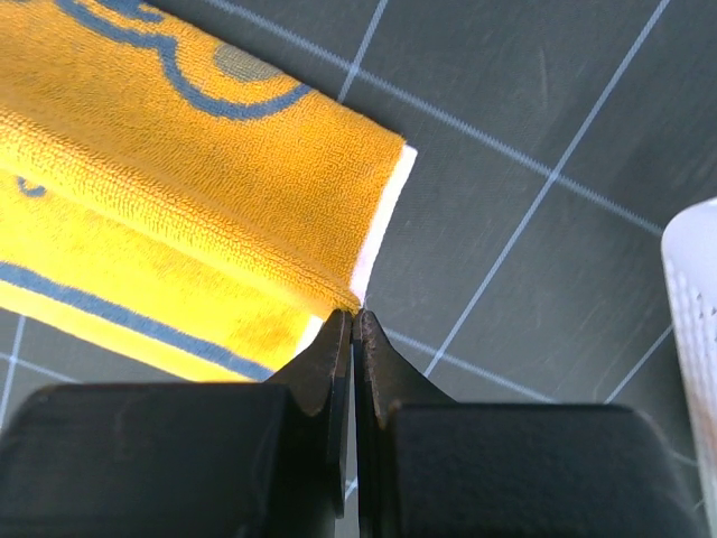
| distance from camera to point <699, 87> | 19.1 cm |
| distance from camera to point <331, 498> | 6.7 cm |
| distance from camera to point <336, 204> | 17.2 cm |
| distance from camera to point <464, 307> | 23.1 cm |
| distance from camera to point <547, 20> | 18.2 cm |
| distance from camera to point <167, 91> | 16.7 cm |
